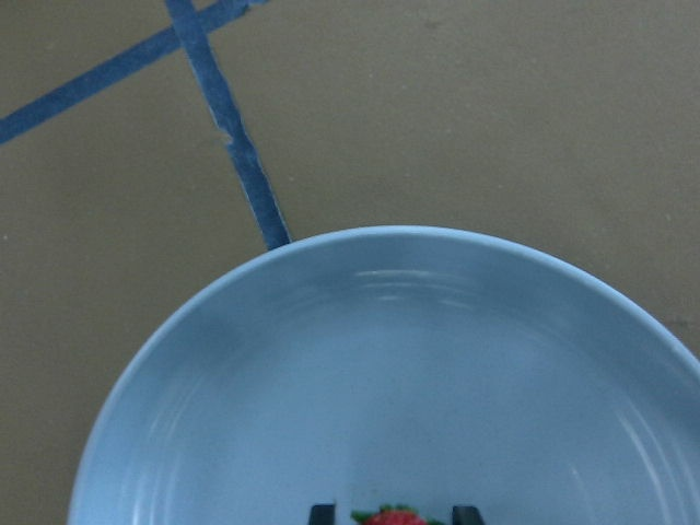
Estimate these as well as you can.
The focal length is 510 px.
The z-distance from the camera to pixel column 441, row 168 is 170 millimetres.
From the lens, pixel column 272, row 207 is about 178 millimetres away.
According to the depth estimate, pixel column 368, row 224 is 172 millimetres from the camera.
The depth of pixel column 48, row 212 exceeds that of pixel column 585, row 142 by 28 millimetres.
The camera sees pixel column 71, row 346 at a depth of 186 millimetres.
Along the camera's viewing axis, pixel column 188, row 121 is 185 millimetres out.
